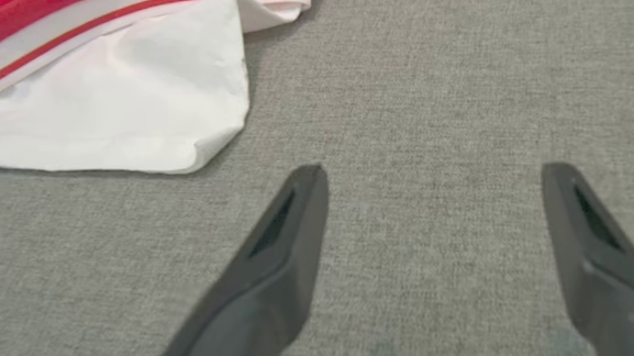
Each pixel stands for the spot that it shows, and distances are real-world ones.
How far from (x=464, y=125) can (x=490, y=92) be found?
18mm

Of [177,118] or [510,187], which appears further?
[177,118]

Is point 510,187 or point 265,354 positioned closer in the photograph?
point 265,354

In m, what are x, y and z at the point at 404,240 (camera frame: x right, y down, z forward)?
(0.025, 0.018, 0.161)

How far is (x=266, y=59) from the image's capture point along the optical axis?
23.4 centimetres

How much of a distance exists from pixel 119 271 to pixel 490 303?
0.114 meters

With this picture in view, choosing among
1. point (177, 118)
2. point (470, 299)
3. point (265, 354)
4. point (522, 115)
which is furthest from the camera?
point (177, 118)

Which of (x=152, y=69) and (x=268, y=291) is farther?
(x=152, y=69)

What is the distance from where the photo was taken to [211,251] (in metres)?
0.182

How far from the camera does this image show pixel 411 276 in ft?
0.504

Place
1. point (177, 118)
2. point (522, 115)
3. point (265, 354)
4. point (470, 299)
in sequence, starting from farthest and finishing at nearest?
point (177, 118), point (522, 115), point (470, 299), point (265, 354)

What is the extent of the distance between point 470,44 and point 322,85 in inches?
2.34

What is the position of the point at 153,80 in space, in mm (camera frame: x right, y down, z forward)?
(-65, -40, 237)

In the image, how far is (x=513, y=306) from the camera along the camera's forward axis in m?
0.140

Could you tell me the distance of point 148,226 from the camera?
7.74 inches

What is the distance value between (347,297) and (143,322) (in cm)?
6.0

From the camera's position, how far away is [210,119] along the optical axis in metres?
0.213

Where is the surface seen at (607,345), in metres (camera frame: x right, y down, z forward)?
(0.039, 0.023, 0.071)

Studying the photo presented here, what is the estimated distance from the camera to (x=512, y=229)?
151 mm

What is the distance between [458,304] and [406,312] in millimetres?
14

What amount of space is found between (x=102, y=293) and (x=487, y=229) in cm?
11.6

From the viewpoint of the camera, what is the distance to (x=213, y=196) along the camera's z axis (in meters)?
0.195

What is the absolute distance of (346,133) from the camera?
7.56 inches
